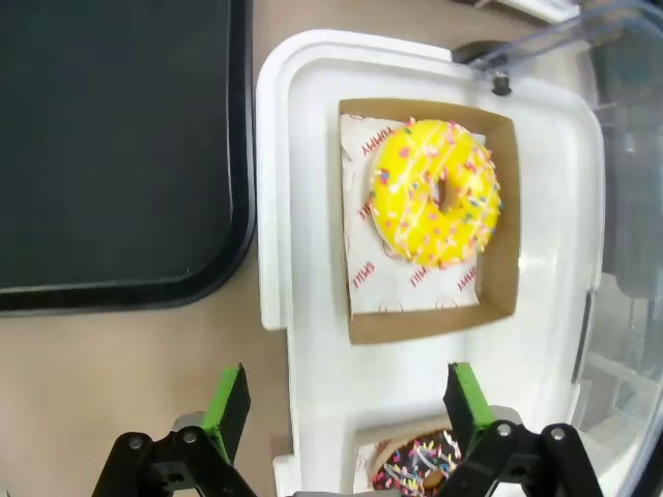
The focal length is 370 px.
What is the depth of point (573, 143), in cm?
28.4
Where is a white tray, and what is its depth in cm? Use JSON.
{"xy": [346, 388], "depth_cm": 25.5}
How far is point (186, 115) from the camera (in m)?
0.206
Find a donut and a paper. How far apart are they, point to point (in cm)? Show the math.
Donut: at (429, 152), depth ≈ 20.7 cm
Paper: at (385, 284), depth ≈ 25.1 cm
Gap in the image plane ≈ 8.2 cm
Depth gap = 25.1 - 20.7 = 4.4 cm
Distance = √(gap in the image plane² + depth gap²) = √(8.2² + 4.4²) = 9.3 cm
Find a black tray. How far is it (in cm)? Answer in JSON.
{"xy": [127, 209], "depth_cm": 20.5}
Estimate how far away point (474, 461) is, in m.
0.075
